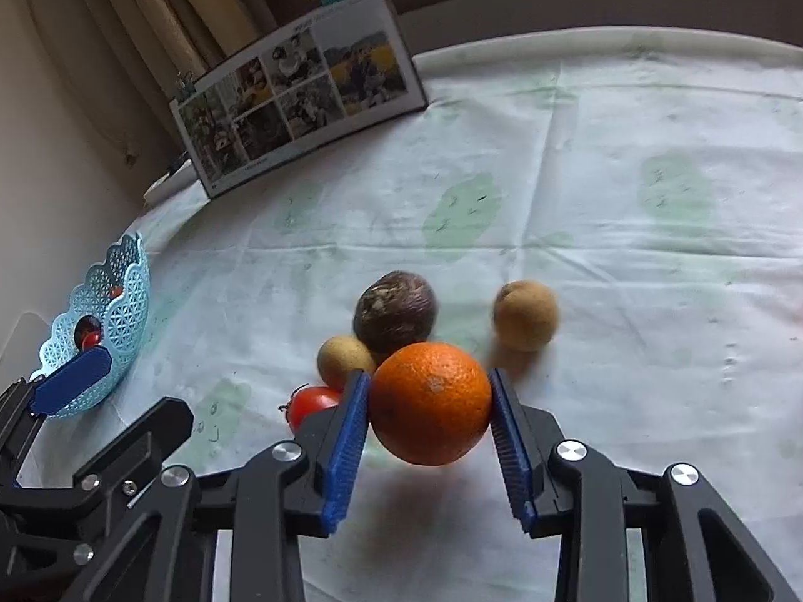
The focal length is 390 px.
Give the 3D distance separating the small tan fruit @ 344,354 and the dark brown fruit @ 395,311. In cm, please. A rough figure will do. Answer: 3 centimetres
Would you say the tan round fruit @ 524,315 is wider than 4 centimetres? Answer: no
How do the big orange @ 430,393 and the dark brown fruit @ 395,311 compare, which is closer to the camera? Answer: the big orange
